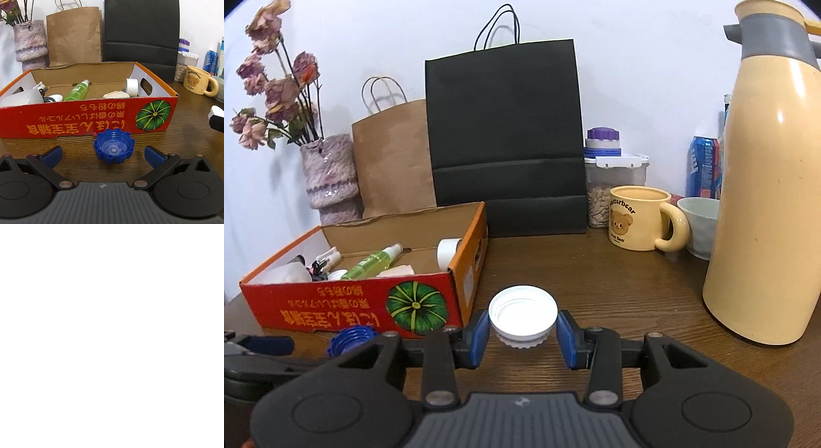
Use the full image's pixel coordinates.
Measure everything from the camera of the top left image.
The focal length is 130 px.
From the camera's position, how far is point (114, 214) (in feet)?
0.13

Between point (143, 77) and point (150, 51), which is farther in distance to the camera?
point (150, 51)

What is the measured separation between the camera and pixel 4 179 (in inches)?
1.77

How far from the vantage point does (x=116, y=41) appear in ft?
1.19

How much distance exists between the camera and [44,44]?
1.276ft

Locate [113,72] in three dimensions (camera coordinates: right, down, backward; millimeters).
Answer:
(6, -120, -375)

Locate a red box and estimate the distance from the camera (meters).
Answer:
(69, 119), 0.173 meters

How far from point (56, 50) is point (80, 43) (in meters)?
0.10

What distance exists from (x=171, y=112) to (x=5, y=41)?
742mm

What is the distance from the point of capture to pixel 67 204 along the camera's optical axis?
0.137 ft

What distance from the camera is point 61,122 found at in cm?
17.5

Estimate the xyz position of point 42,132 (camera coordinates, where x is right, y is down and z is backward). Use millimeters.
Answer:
(-111, 33, -182)

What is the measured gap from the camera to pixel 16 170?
58 mm

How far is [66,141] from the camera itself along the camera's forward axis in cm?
19.3

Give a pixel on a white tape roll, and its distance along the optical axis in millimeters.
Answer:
(132,87), 294 millimeters

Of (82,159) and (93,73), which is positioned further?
(93,73)

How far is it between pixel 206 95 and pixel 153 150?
405 millimetres

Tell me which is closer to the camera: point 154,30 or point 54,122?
point 54,122

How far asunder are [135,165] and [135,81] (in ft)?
0.65

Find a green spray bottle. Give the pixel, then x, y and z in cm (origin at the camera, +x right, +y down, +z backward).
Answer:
(77, 92), at (-7.4, -4.2, -26.8)

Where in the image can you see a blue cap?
[114,146]
